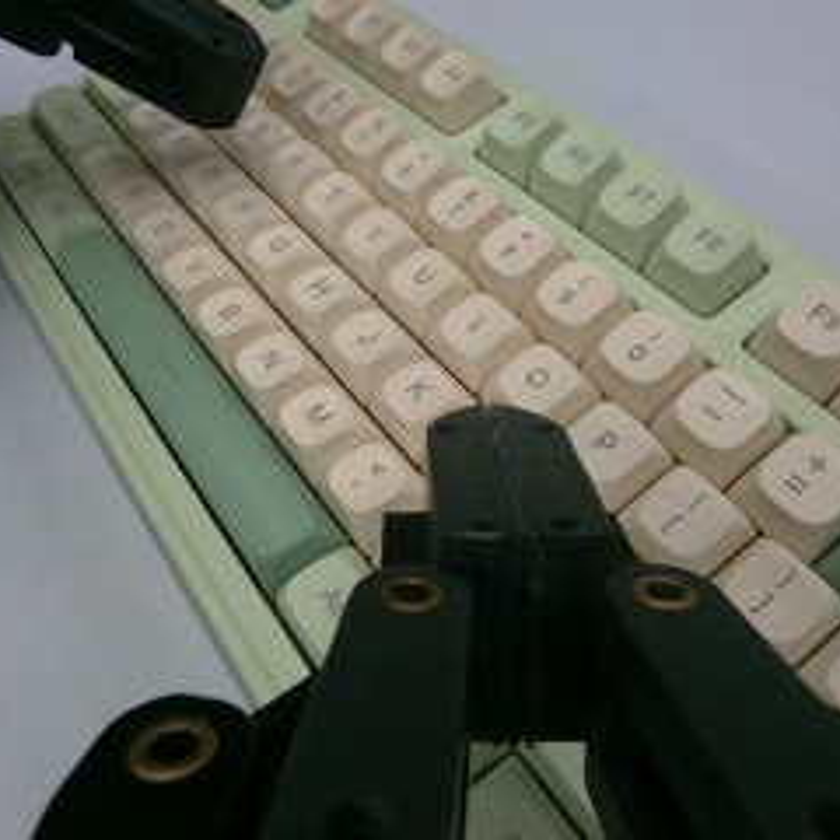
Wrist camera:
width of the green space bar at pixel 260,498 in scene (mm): 18
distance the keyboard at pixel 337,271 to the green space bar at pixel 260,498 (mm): 58
